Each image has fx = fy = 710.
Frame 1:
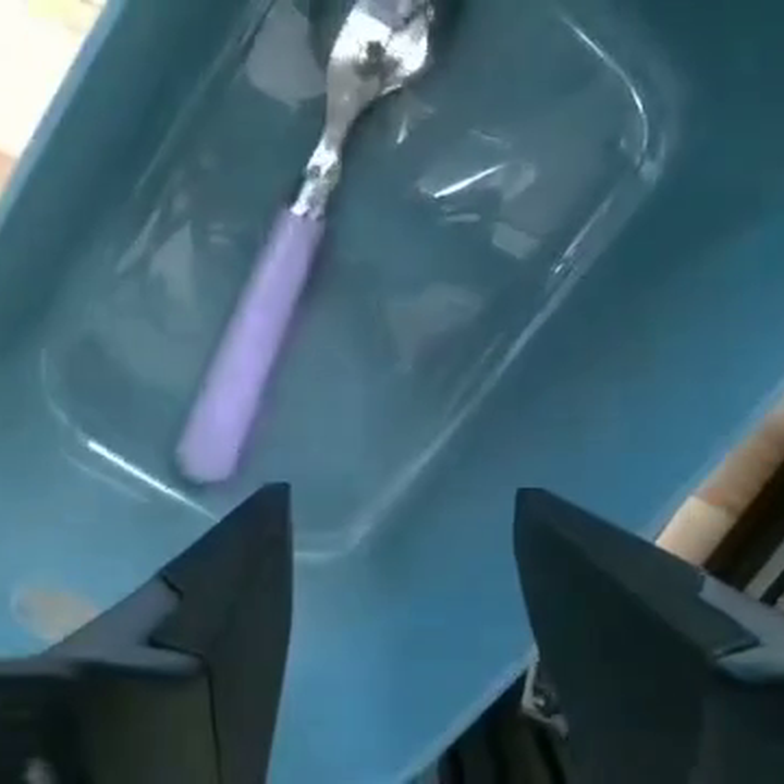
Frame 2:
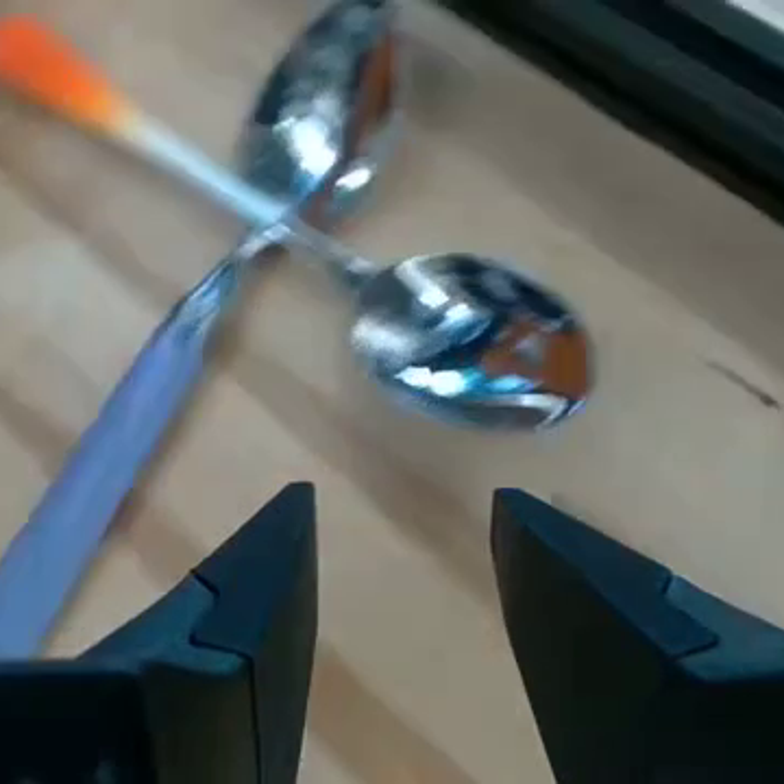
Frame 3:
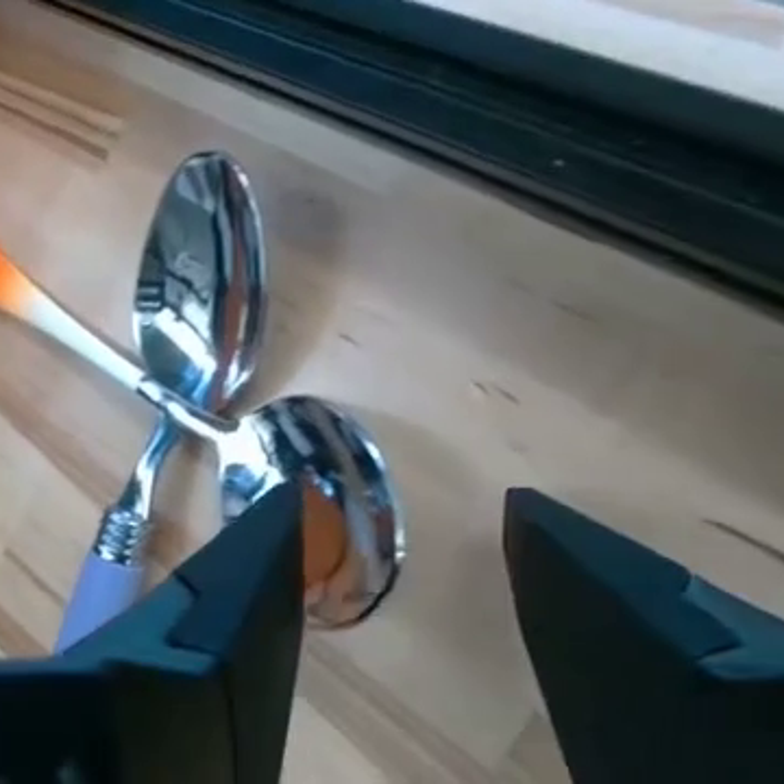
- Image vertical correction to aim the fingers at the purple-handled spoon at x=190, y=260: Up.
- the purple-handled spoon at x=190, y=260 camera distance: 13.9 cm.
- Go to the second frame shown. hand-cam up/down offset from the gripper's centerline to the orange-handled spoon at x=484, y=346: 1.6 cm up.
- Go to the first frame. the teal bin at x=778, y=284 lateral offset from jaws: 7.6 cm to the right.
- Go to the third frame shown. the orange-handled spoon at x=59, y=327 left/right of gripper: Left.
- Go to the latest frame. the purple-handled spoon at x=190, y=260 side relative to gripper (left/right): Left.
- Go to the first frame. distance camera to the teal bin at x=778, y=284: 14.3 cm.
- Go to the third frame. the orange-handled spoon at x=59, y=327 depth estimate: 17.0 cm.
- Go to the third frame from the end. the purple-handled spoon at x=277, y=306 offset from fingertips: 3.2 cm to the left, 0.9 cm up and 9.7 cm forward.
